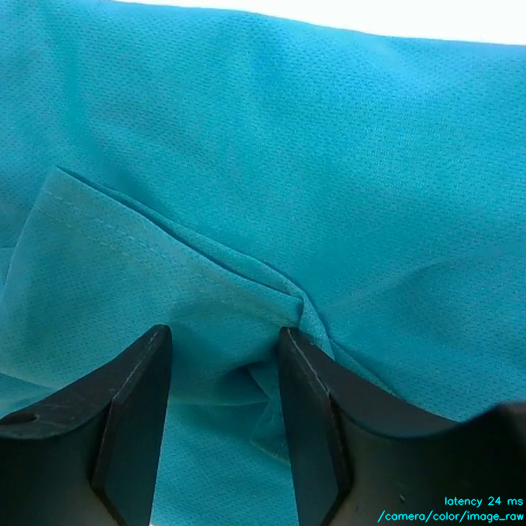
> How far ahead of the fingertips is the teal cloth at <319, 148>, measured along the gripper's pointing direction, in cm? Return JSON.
{"answer_cm": 3.4}
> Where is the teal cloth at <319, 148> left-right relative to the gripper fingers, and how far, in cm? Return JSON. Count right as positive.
{"right_cm": 3.1}
